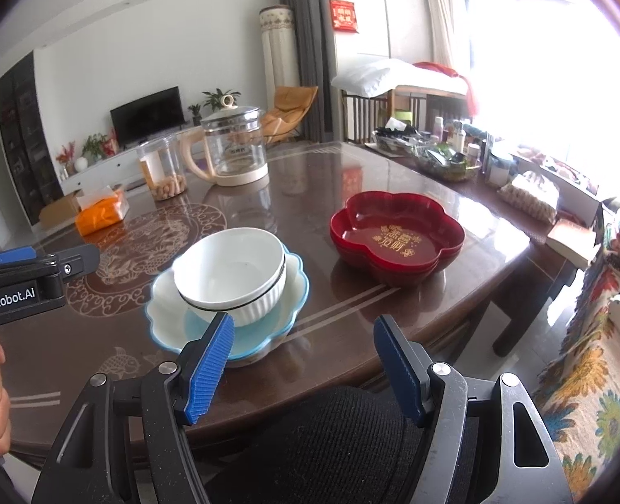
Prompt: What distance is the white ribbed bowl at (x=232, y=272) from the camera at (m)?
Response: 0.269 metres

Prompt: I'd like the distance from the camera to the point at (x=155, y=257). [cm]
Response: 38.7 centimetres

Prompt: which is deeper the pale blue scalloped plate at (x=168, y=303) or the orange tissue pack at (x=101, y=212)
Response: the orange tissue pack

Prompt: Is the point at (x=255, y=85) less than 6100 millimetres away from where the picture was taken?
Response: yep

